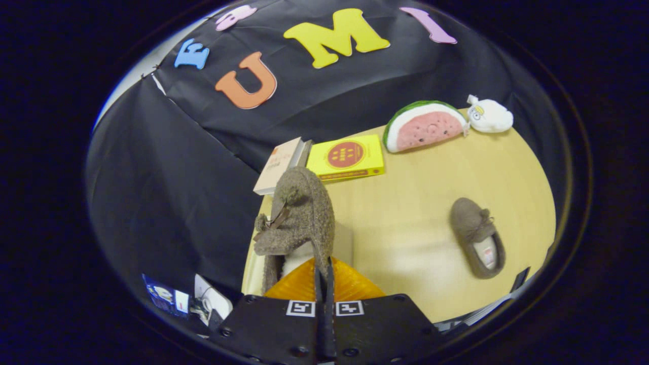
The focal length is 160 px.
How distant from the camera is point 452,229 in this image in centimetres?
28.9

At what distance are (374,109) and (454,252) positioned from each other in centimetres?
71.6

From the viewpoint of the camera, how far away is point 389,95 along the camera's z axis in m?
0.586

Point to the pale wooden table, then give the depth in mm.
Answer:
(431, 203), 360 mm

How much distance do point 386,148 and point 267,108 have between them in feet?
1.989

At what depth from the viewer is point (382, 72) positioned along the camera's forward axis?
0.494m

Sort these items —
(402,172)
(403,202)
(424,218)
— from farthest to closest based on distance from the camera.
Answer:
(402,172) → (403,202) → (424,218)

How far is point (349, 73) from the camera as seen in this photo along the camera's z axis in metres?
0.525

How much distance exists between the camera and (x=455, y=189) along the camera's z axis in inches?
13.44

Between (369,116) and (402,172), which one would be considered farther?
(369,116)

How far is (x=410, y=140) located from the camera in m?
0.444

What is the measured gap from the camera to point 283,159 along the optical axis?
62.0cm

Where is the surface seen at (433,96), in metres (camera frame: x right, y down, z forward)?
(0.493, -0.482, 0.532)

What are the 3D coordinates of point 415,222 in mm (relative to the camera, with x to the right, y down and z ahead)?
(212, 105, 354)

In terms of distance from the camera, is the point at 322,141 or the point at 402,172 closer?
the point at 402,172

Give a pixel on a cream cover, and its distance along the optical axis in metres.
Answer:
(276, 167), 0.610 metres

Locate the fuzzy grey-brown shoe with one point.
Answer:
(299, 213)

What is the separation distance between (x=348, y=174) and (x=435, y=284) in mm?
438

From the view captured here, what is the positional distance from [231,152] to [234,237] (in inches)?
25.27

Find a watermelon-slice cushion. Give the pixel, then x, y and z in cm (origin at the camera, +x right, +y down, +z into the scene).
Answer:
(423, 126), at (28.4, -20.1, 40.3)

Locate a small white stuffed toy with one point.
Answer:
(489, 115)

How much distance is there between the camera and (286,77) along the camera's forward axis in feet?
1.817
